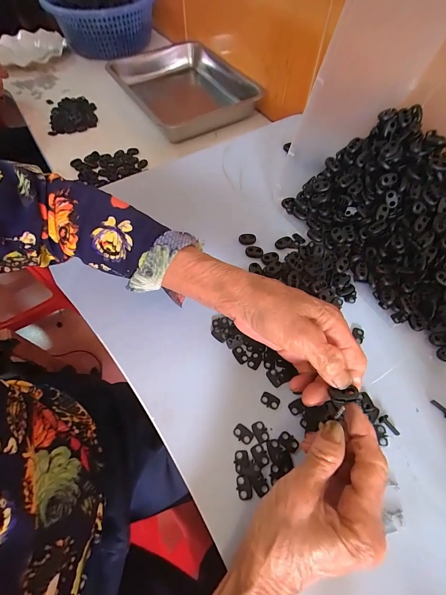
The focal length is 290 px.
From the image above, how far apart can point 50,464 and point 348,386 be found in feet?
1.006

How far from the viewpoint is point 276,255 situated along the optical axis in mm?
360

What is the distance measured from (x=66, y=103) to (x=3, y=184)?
1.866 feet

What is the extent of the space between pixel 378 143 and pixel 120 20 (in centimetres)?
78.0

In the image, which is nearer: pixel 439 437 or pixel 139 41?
pixel 439 437

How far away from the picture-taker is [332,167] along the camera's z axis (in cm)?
37.6

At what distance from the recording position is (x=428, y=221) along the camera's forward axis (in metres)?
0.333

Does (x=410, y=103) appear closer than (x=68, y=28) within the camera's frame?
Yes

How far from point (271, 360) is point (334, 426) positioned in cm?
9.8

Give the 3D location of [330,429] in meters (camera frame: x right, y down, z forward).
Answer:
(0.080, 0.098, 0.213)

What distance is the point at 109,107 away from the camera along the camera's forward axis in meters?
0.648

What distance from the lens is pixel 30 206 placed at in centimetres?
24.6

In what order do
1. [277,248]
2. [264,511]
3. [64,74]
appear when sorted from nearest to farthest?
[264,511] < [277,248] < [64,74]

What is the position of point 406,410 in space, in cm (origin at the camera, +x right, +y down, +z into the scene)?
(18.0, 11.1, 28.1)

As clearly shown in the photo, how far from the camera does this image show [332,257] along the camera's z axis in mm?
346

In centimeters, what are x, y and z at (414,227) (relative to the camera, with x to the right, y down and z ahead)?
(22.2, -8.2, 33.2)

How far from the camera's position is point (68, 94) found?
692mm

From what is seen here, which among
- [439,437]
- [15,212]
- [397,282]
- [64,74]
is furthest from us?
[64,74]

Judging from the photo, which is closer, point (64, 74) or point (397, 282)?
point (397, 282)

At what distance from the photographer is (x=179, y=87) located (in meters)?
0.748

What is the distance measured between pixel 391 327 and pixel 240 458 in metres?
0.212

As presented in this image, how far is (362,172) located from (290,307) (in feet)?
0.827

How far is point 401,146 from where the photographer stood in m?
0.341
